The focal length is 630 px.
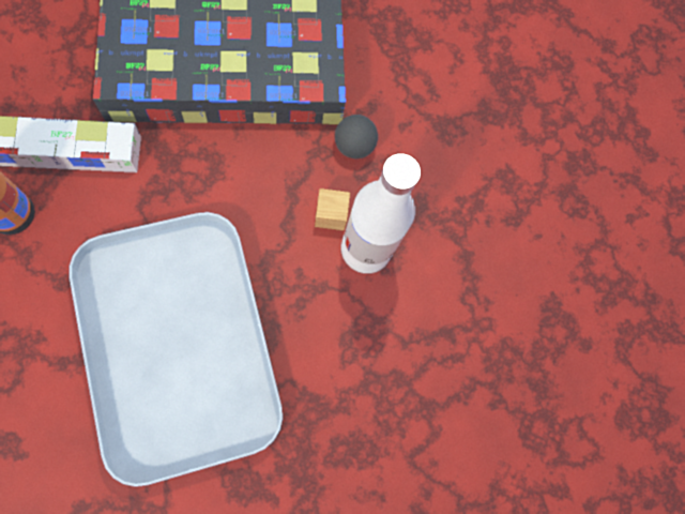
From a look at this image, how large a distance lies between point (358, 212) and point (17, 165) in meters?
0.416

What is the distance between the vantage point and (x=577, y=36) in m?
0.854

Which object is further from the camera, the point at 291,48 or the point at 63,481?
the point at 291,48

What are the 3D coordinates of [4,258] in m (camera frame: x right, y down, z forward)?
(-0.378, 0.002, 0.705)

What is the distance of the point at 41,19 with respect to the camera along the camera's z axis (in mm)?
788

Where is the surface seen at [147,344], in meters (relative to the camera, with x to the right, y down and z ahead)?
(-0.214, 0.096, 0.691)

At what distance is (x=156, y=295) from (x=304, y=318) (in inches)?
6.59

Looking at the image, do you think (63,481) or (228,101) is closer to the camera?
(63,481)

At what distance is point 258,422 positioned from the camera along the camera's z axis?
26.76 inches

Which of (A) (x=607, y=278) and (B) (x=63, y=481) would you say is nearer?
(B) (x=63, y=481)

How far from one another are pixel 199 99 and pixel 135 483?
419mm

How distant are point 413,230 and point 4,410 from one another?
49.0cm

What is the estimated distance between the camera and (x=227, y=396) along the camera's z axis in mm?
684

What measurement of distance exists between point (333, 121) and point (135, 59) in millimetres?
241

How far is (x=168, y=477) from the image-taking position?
2.089 ft

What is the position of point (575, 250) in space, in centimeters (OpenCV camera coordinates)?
(28.5, -0.9, 77.0)

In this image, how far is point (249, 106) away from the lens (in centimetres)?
73.5

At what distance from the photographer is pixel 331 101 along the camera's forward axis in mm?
732

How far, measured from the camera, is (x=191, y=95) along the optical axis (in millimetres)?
718

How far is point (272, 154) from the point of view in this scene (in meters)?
0.767

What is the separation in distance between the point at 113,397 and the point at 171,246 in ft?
0.578
